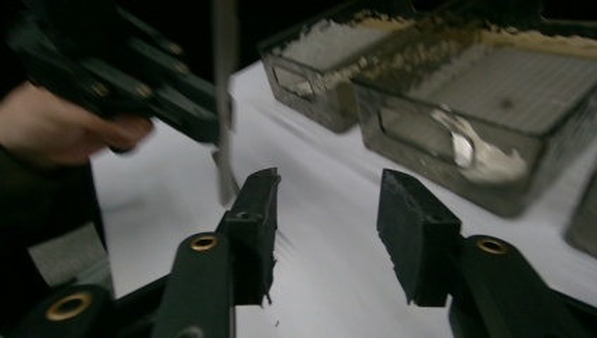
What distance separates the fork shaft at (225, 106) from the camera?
roughly 177 millimeters
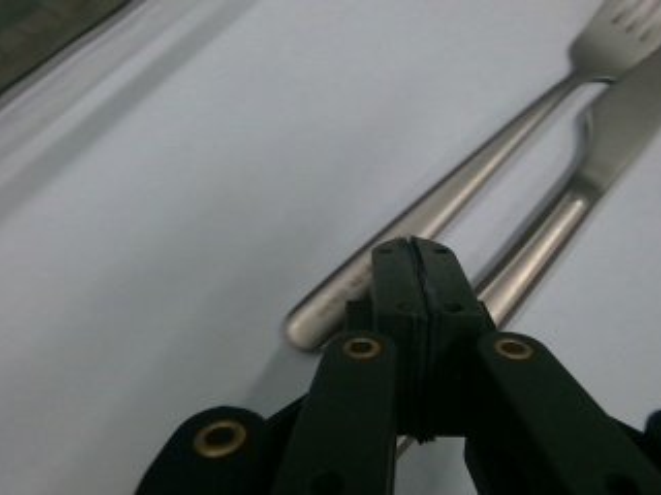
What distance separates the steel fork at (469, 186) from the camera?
roughly 126 millimeters
